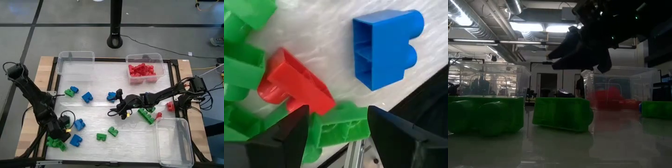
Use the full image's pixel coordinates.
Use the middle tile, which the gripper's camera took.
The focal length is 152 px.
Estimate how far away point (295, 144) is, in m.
0.073
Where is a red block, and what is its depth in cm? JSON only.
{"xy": [294, 86], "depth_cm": 12.0}
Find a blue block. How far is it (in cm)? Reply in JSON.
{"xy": [386, 46], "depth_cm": 12.5}
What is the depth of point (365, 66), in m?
0.159
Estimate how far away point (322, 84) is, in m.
0.150
